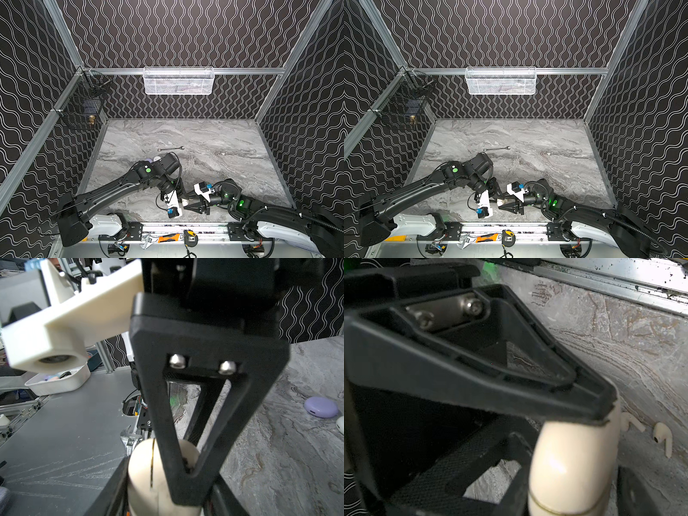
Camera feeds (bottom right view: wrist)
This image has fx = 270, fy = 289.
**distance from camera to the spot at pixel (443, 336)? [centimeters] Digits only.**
10.3

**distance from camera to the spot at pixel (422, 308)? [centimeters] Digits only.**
10.1

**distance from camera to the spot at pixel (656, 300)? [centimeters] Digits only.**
22.4

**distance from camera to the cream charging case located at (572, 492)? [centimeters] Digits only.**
7.3

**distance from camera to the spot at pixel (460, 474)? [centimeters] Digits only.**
13.2

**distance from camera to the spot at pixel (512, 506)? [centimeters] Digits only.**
8.6

